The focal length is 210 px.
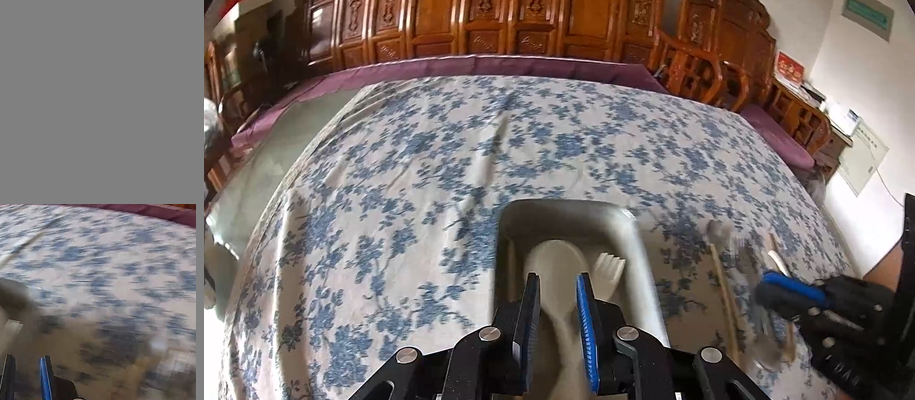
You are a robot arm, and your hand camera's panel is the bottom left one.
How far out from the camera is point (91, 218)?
548 mm

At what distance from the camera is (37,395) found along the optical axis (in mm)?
199

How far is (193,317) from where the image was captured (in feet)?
0.998

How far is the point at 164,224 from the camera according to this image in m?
0.563

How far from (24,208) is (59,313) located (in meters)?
0.494

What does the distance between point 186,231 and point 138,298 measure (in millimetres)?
354

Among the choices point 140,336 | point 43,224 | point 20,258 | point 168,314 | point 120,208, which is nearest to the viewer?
point 140,336

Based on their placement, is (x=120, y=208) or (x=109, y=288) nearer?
(x=109, y=288)

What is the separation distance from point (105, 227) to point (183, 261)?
205mm

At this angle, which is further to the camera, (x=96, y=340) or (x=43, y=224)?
(x=43, y=224)

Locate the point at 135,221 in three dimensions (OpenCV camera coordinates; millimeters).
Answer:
(116, -217, 557)

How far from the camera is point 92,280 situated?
1.137ft

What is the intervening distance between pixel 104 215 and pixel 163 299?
35.0 centimetres

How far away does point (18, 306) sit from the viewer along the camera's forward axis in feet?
0.866

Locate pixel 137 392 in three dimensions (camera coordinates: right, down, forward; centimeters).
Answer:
(4.8, 9.4, 21.4)

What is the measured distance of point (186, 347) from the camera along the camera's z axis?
26.4 cm

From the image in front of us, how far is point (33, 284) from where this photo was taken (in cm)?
32.9

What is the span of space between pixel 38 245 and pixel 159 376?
34.5cm

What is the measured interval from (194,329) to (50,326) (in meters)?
0.205

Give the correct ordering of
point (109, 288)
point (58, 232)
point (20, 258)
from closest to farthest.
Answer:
point (109, 288), point (20, 258), point (58, 232)

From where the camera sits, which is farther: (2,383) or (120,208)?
(120,208)

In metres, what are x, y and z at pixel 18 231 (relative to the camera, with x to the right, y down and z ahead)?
(-0.189, -0.178, 0.482)

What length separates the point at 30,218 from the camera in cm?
55.4
